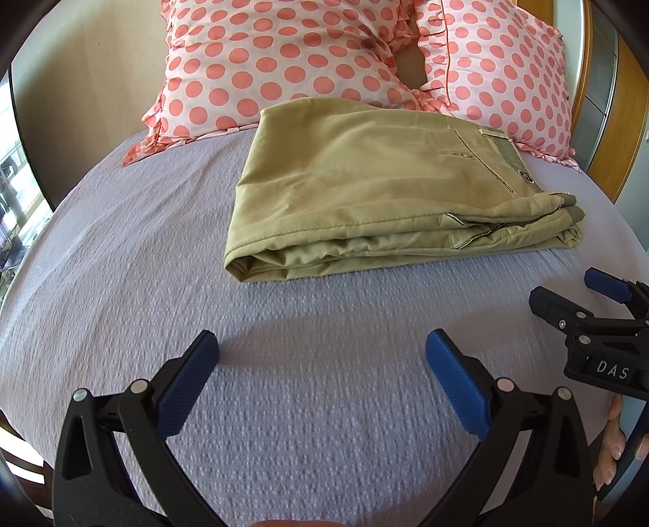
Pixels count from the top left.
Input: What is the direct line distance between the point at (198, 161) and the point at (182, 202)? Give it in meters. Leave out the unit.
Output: 0.084
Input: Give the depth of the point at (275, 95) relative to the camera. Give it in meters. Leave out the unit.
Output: 0.280
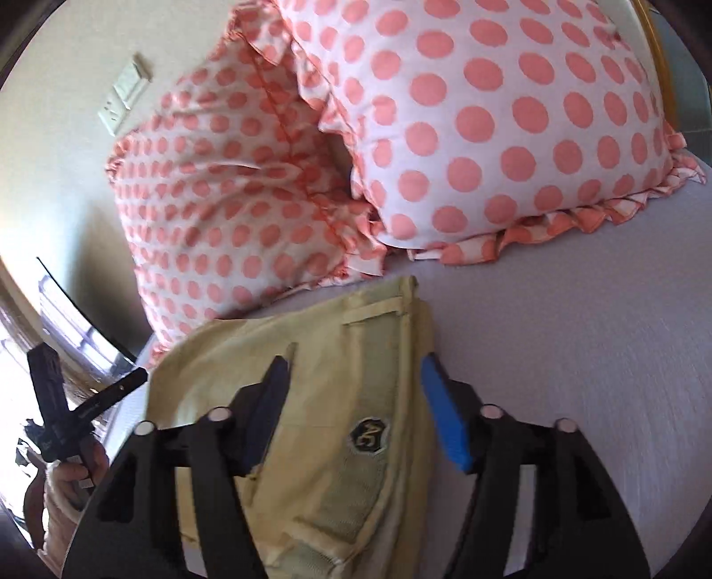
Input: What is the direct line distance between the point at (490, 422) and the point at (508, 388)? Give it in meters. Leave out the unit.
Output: 0.085
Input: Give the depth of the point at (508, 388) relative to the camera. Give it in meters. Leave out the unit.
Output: 0.136
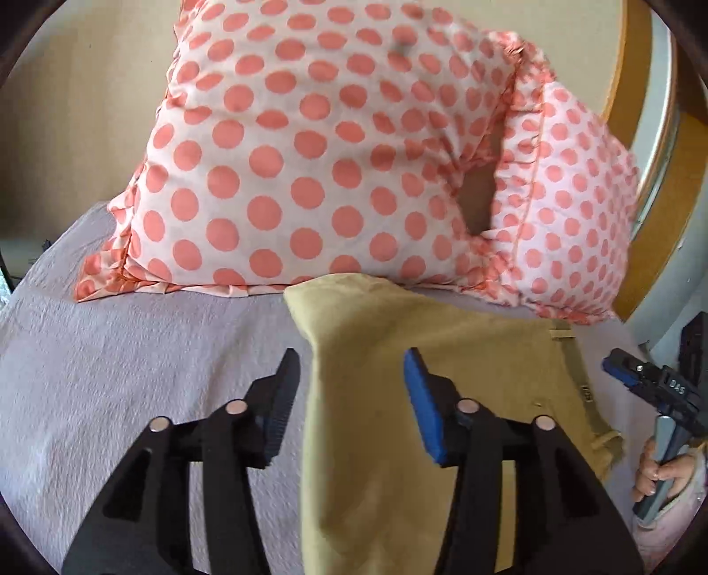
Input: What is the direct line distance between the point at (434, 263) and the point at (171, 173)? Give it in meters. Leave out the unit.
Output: 0.278
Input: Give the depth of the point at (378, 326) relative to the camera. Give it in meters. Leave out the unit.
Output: 0.194
